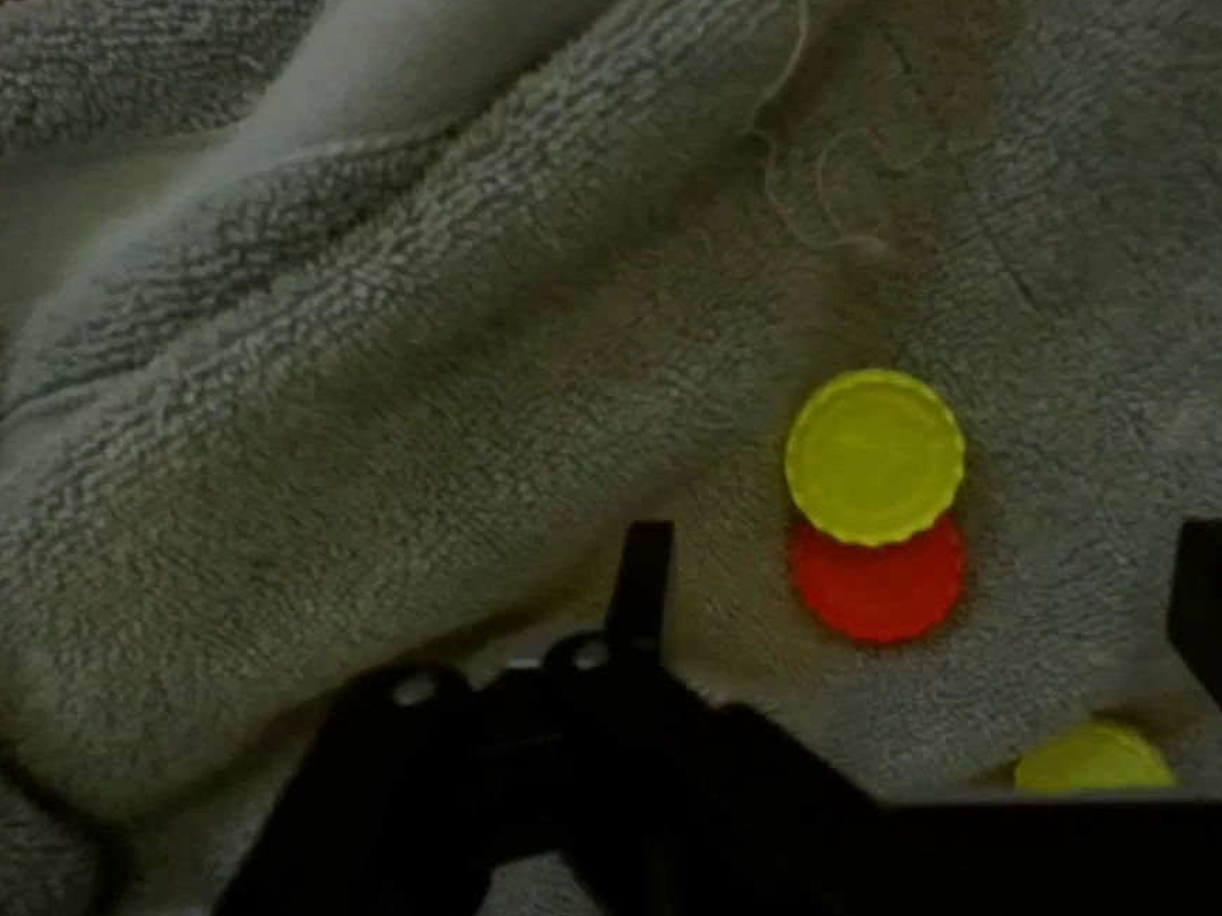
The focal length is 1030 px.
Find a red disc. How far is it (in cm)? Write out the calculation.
Location: (878, 589)
Edges: (797, 585), (962, 575)
Span in the image = √((962 - 797)² + (585 - 575)²) = 165 px
Actual span ≈ 2.9 cm
Depth = focal length · actual span / span in the image = 1030 · 2.9 / 165 = 18.1 cm
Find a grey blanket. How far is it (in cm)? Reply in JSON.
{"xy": [358, 279], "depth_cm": 15.0}
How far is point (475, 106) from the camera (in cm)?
15.1
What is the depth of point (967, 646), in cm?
18.8
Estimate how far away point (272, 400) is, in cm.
15.4
